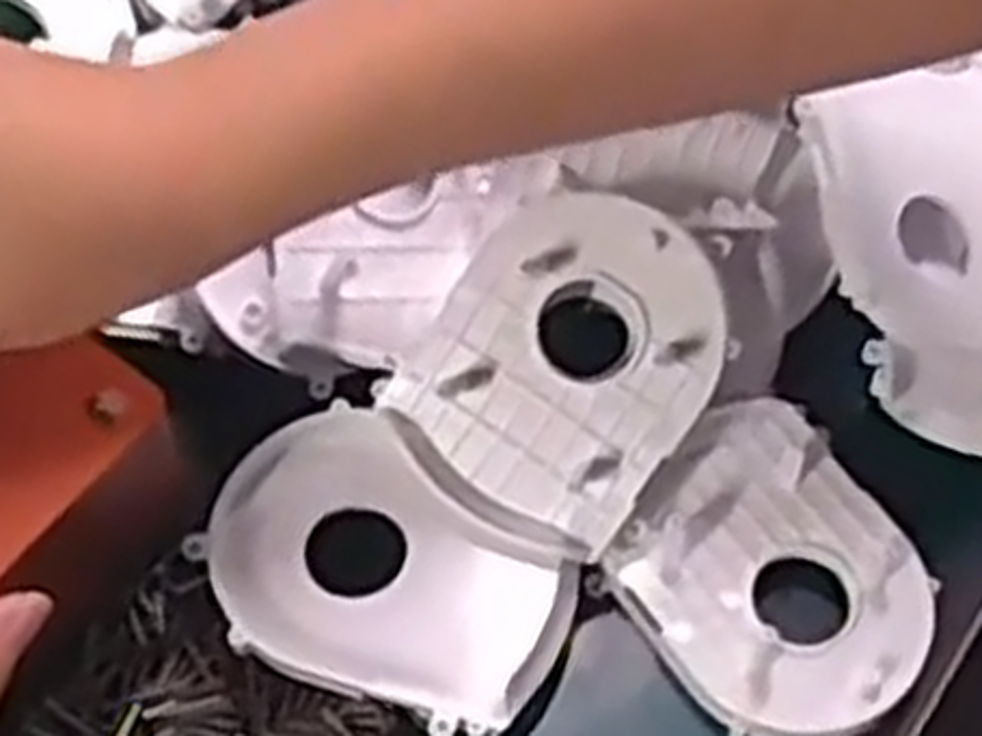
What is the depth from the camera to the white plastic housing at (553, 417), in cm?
40.9
